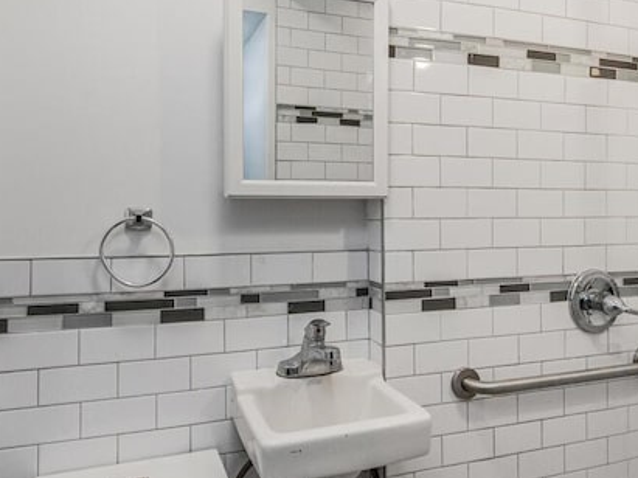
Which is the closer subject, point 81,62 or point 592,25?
point 81,62

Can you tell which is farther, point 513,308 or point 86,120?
point 513,308

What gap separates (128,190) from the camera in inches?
50.5

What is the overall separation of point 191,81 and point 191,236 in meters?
0.41

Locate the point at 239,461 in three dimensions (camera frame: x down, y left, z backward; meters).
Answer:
(0.60, 0.22, -1.42)

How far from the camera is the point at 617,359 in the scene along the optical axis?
5.72ft

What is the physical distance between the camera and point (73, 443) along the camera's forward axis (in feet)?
4.16

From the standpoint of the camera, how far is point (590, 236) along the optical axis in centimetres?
168

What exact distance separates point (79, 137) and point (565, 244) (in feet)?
4.77

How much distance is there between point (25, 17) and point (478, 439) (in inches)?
66.1

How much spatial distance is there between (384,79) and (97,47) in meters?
0.76

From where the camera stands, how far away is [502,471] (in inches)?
63.0

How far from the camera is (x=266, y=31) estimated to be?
1.28 m

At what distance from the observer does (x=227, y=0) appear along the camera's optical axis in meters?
1.22

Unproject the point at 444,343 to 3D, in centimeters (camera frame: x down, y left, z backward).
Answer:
(30, -36, -152)

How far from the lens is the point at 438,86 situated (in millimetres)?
1465

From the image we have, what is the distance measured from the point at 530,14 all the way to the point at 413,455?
4.25 ft

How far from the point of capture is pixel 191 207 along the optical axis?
1.34m

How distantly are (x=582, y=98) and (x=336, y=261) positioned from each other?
0.94 meters

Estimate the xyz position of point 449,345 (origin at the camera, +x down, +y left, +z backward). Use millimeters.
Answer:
(302, -371, -1522)
